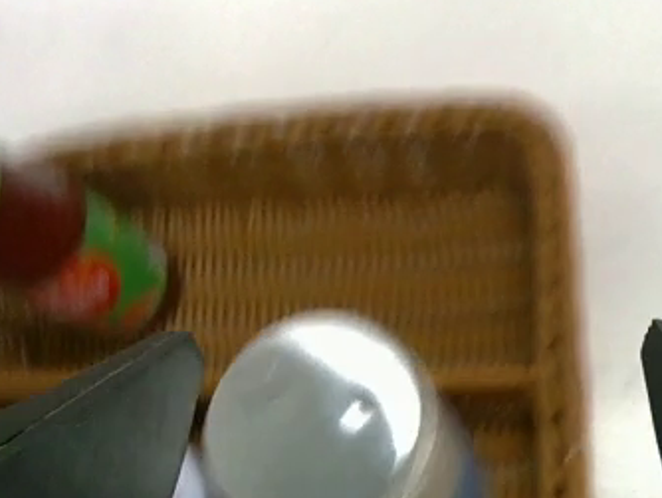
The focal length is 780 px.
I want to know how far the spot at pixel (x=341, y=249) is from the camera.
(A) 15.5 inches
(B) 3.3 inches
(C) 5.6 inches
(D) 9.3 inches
A
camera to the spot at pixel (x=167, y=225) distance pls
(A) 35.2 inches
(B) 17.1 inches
B
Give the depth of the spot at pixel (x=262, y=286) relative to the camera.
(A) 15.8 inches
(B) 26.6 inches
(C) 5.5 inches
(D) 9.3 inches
A
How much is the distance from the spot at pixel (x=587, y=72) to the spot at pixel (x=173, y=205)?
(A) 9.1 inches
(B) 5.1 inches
A
